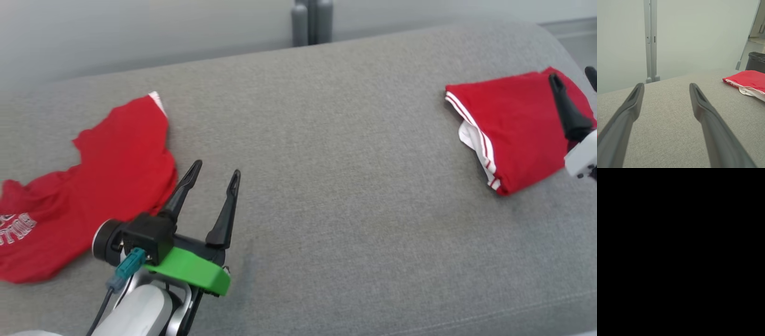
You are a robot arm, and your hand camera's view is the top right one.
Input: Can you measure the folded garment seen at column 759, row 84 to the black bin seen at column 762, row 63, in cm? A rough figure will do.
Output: 83 cm
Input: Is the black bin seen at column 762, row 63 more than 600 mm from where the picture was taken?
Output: yes
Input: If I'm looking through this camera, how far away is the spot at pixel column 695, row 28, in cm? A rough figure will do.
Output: 81 cm
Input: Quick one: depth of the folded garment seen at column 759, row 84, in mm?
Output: 455 mm
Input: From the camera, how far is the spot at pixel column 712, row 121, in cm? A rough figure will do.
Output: 7 cm
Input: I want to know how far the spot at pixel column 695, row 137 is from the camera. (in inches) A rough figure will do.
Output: 10 in
